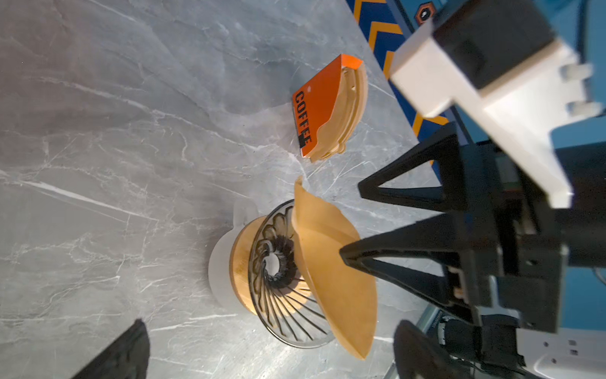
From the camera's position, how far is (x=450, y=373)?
0.238 feet

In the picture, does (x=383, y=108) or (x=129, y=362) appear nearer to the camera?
(x=129, y=362)

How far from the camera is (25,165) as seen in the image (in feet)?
0.754

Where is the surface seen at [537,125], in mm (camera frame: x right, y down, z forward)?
(98, -25, 121)

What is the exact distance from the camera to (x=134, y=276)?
0.264 metres

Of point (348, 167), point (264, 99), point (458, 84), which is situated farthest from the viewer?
point (348, 167)

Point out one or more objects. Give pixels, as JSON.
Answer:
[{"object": "dripper", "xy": [284, 314]}]

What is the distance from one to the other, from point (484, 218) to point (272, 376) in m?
0.319

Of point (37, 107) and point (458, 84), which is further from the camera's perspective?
point (37, 107)

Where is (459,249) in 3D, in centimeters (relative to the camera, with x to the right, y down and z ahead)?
(7.1, 2.6, 12.7)

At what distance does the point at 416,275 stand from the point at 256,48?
427 millimetres

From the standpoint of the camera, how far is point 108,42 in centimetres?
30.5

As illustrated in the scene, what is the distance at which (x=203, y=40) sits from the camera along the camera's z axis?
15.29 inches

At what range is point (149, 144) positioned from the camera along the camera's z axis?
0.305 meters

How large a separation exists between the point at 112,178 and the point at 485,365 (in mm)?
606

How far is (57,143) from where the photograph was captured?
0.250 meters

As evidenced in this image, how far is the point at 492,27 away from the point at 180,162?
1.060 ft

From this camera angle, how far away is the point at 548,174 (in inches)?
4.85
